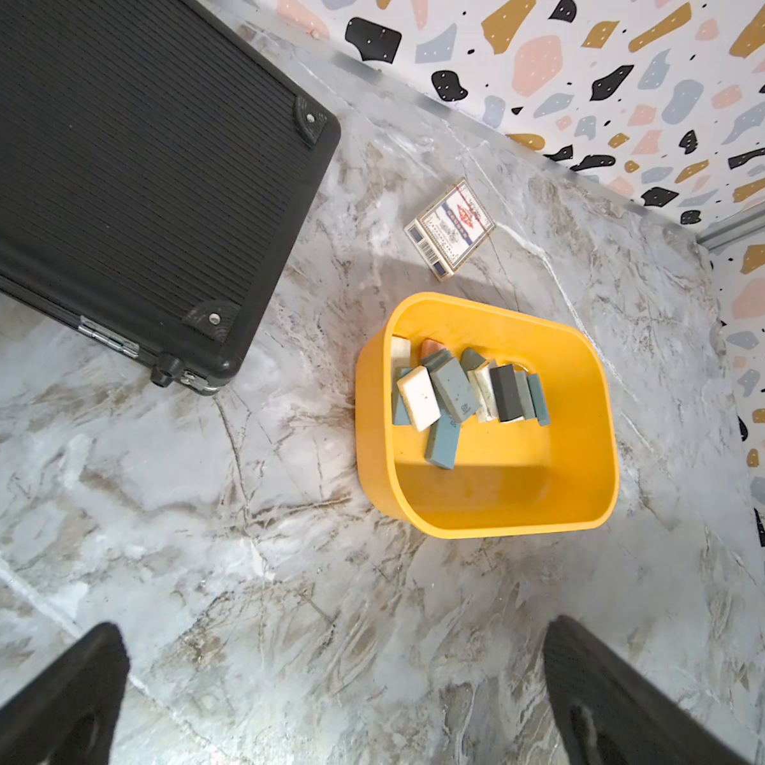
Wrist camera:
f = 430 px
- Relative to my fingertips, how far to the side is the black case near (89, 150)? Tell me briefly.
- 13.2 cm to the left, roughly.
- Advance the TCP 40 cm along its approach direction: would it remain short of the black case near (89, 150)? Return a boolean.
- false
- How far vertically does the black case near (89, 150) sit from the gripper's forward line, in the gripper's own frame? Tell me briefly.
- Around 9.5 cm up, I think.
